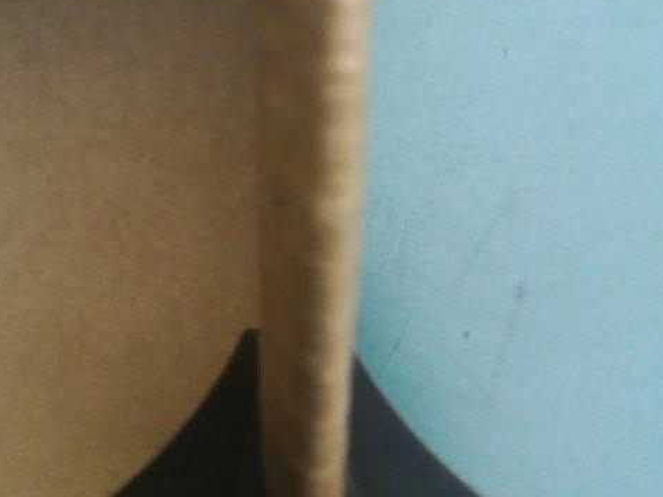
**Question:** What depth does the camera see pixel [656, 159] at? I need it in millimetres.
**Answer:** approx. 401 mm

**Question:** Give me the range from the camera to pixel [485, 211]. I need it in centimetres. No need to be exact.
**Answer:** approx. 40 cm

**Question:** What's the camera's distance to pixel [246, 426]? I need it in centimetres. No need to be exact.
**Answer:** approx. 9 cm

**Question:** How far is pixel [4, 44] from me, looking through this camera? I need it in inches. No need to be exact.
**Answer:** approx. 6 in

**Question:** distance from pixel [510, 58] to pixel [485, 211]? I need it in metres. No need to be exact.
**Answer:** approx. 0.10 m

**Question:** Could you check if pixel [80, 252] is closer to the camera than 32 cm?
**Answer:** yes

